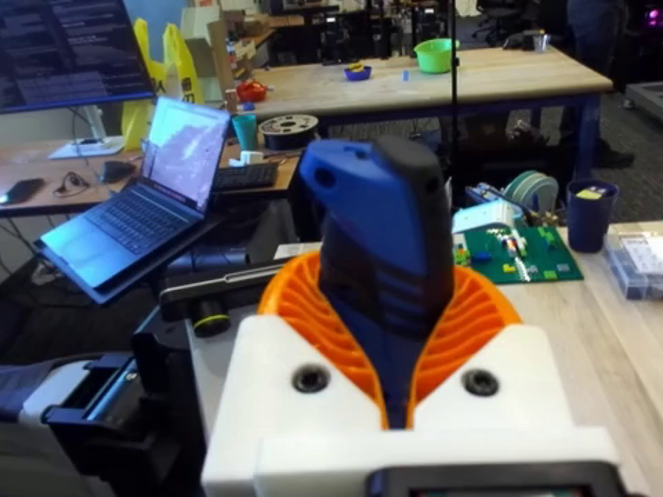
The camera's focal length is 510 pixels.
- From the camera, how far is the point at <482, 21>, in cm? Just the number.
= 636
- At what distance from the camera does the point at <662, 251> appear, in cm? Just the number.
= 70
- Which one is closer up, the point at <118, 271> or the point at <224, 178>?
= point at <118, 271>
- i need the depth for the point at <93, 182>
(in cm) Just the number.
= 161
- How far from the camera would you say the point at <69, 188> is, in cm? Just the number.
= 160
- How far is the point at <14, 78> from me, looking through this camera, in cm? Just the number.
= 179
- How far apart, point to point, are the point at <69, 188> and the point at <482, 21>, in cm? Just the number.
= 615
